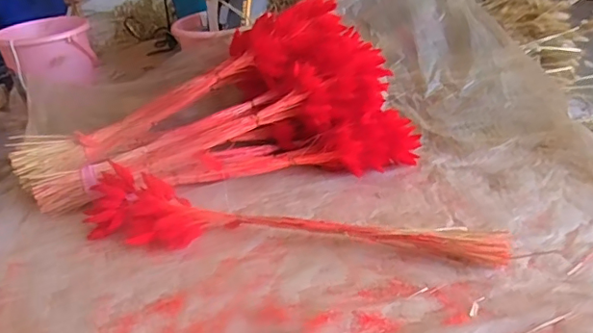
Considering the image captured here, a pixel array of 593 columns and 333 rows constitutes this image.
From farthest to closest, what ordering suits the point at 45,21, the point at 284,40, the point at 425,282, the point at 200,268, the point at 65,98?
the point at 45,21 > the point at 65,98 > the point at 284,40 > the point at 200,268 > the point at 425,282

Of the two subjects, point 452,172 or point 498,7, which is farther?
point 498,7

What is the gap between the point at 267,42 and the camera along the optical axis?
2.745 ft

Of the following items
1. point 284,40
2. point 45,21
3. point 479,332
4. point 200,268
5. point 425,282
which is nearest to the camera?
point 479,332

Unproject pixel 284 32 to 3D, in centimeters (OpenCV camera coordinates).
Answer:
(-1.9, -21.1, 83.5)

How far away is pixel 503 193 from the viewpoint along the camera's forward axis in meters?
0.781

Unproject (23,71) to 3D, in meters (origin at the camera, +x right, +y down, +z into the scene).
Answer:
(-0.572, -0.199, 1.117)

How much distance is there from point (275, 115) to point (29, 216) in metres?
0.417

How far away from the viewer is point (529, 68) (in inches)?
37.50

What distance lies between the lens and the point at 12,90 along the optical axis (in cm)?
119.2

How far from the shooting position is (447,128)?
92.9cm

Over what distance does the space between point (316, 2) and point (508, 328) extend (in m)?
0.539

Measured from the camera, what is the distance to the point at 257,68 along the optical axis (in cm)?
84.9

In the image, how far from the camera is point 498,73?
964mm

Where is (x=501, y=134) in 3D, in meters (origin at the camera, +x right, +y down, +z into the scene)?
(0.346, -0.055, 0.901)

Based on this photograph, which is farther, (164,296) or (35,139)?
(35,139)

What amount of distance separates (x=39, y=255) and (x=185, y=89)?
340 millimetres

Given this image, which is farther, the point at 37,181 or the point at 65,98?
the point at 65,98

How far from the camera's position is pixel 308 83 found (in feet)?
2.731

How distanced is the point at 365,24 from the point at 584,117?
0.434 meters

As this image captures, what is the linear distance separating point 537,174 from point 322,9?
1.357 feet

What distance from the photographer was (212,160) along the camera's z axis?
0.875 metres

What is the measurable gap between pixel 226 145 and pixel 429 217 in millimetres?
378
